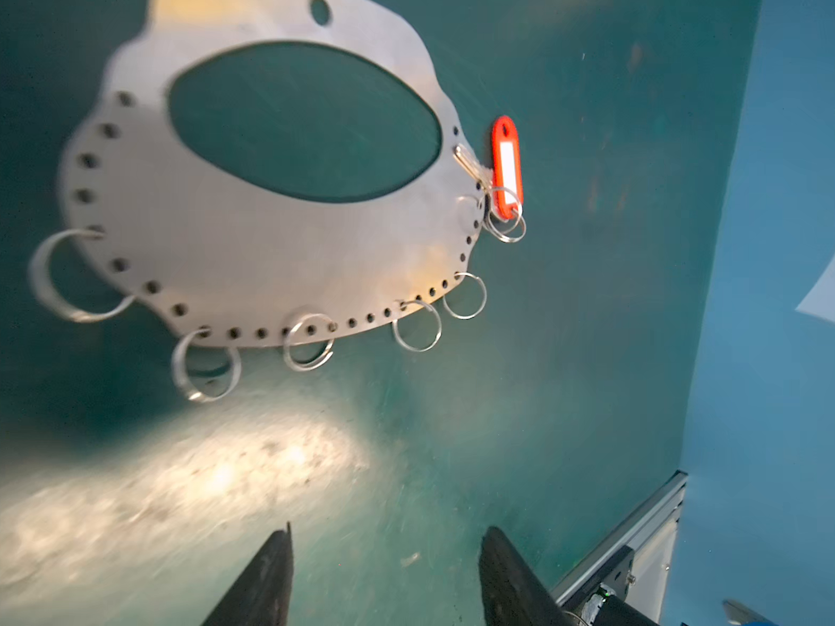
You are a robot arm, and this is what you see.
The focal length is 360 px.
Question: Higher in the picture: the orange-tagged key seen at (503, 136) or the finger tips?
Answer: the orange-tagged key seen at (503, 136)

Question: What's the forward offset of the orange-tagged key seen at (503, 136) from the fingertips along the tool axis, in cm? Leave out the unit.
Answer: 15.3

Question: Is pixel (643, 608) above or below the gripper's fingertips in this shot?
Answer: below

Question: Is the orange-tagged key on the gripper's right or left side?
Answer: right

